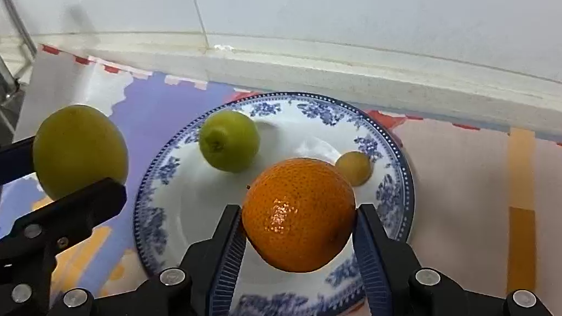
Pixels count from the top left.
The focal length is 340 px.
> A list sorted from nearest to farthest from the camera puts the orange seen at (300, 213) before the smaller green fruit seen at (229, 140). Is that order correct or wrong?
[a] correct
[b] wrong
a
> If this photo were mirrored top-to-bottom, would the smaller green fruit seen at (229, 140) appear on the left or right of the small yellow fruit seen at (352, 167)?
[a] left
[b] right
a
> Which of the orange seen at (300, 213) or the smaller green fruit seen at (229, 140) would a wiper moving upward from the image's bottom border reach sooner?
[a] the smaller green fruit
[b] the orange
b
> If every pixel's y is replaced by the image height minus y, which side of the smaller green fruit seen at (229, 140) does the small yellow fruit seen at (352, 167) land on, left or right?
[a] left
[b] right
b
> Which is safer from a crop that removes the bottom part of the photo, the orange seen at (300, 213) or the smaller green fruit seen at (229, 140)?
[a] the orange
[b] the smaller green fruit
b
